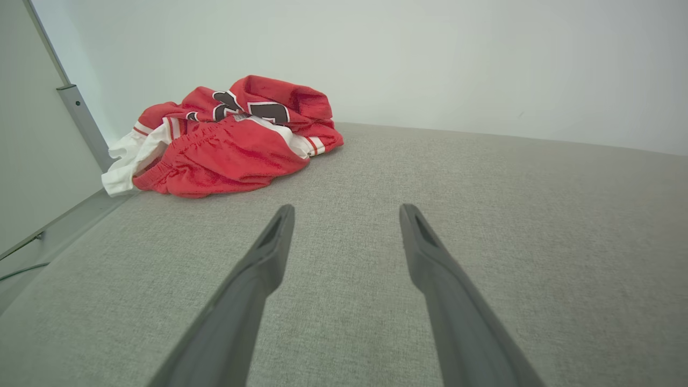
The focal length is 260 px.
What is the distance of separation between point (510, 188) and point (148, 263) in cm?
37.0

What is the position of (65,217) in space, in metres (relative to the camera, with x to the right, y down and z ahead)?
(-0.777, 0.034, 0.683)

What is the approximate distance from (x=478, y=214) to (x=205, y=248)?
0.261m

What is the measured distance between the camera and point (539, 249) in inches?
8.57

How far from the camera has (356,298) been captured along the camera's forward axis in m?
0.194

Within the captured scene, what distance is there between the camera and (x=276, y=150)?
0.918 feet

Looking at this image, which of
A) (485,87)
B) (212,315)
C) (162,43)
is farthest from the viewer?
(162,43)

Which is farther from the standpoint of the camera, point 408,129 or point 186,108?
point 408,129

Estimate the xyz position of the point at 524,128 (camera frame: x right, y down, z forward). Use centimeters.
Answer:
(42.2, -18.1, 58.5)

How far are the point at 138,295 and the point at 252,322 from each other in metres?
0.192

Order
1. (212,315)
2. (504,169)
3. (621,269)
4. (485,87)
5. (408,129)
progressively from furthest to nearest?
(485,87)
(408,129)
(504,169)
(621,269)
(212,315)

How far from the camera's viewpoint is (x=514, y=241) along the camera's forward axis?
226 millimetres

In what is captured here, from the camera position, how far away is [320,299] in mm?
194

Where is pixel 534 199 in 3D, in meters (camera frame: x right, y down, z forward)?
(0.204, -0.007, 0.269)

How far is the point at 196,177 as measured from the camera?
279 mm

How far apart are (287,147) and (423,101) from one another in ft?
1.433

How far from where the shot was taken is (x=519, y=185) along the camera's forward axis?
0.288m

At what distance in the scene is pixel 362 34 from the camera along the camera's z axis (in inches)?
21.52

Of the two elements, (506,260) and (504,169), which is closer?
(506,260)

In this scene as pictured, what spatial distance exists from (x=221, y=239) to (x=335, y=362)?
0.485ft

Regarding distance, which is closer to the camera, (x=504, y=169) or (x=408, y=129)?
(x=504, y=169)

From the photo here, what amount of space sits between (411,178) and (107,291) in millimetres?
308

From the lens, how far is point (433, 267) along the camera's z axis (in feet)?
0.248
